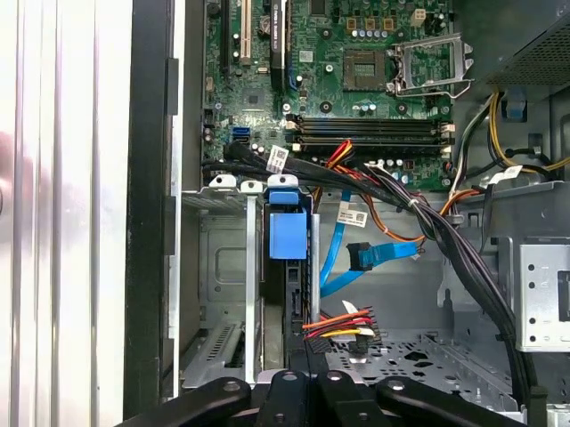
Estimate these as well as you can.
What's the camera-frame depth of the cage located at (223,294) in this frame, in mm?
From the lens, the cage located at (223,294) is about 352 mm away.
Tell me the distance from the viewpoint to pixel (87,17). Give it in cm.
The range from the camera to pixel (87,17) is 36.5 cm.
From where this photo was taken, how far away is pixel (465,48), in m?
The distance between the lens and pixel (465,48) is 0.324 m.
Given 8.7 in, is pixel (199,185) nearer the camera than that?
no
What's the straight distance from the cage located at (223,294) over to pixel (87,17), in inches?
The distance separating the cage located at (223,294) and pixel (87,17) is roughly 12.6 in.
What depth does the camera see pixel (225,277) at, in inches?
From the viewpoint of this photo, pixel (225,277) is 13.9 in away.
